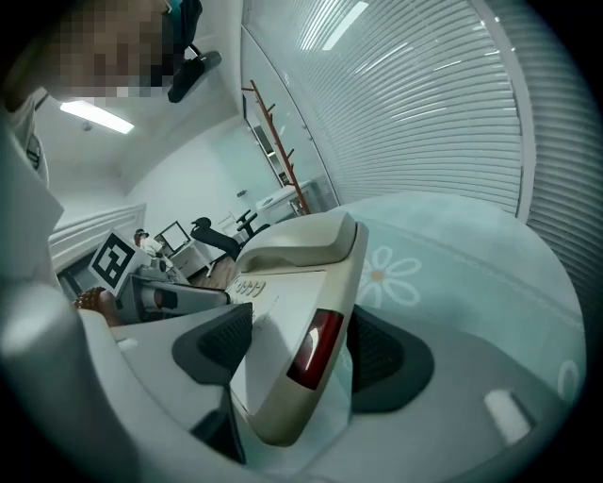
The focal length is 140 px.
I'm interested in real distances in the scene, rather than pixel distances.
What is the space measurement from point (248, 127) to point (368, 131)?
2862mm

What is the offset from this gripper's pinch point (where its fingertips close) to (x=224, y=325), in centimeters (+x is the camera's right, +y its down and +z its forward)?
(-3.0, -1.0, -4.7)

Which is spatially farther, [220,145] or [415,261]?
[220,145]

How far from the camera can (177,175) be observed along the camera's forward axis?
7.391 ft

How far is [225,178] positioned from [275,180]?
103.2cm

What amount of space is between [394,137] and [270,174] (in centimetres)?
271.2

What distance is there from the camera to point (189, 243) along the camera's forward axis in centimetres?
234.8

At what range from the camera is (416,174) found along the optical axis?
0.46m

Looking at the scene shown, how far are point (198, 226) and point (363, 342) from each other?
5.645 feet

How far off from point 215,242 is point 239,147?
2183 millimetres

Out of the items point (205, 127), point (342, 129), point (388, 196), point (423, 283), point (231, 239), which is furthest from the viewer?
point (205, 127)

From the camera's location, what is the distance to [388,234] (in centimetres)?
28.1

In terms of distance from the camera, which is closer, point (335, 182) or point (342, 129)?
point (342, 129)

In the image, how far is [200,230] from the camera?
1.31 m

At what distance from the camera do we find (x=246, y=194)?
110.11 inches

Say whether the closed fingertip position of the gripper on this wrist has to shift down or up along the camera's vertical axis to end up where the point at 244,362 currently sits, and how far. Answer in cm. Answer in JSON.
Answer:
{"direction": "down", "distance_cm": 3.2}

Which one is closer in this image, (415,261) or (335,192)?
(415,261)

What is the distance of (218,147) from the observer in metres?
2.33

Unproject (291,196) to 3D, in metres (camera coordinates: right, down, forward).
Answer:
(-0.076, -0.410, 1.353)

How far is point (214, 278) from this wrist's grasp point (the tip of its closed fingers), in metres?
2.95

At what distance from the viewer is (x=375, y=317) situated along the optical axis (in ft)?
0.22

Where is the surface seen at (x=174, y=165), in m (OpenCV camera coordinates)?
(-2.551, -1.500, 2.166)

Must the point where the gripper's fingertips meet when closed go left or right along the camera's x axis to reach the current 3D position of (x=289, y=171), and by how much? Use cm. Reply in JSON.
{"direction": "left", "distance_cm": 6.9}

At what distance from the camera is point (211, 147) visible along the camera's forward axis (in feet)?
7.52

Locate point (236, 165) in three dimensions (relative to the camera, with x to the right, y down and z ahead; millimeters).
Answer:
(-1259, -1478, 2556)

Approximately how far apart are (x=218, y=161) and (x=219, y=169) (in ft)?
0.51

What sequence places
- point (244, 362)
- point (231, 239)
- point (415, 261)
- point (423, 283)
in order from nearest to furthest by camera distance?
point (244, 362) < point (423, 283) < point (415, 261) < point (231, 239)
